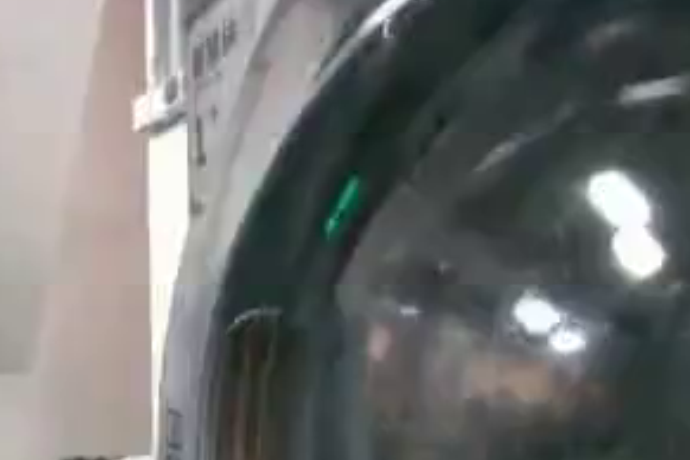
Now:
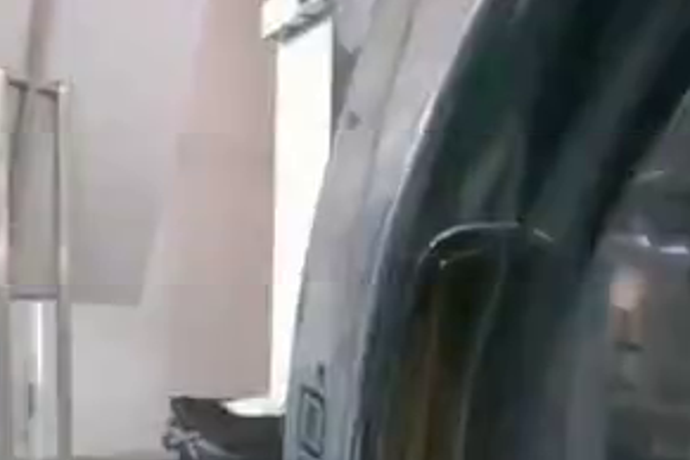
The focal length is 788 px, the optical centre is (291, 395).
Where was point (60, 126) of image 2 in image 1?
out of view
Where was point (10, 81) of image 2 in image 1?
out of view
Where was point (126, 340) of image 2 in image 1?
[11, 409]
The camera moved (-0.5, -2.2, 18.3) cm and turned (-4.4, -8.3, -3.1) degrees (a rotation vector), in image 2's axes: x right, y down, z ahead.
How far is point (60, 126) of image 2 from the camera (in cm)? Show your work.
In image 1: out of view, so can't triangulate
Depth ~ 132.5 cm
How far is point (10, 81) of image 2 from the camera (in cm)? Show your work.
In image 1: out of view, so can't triangulate
Depth ~ 125.1 cm
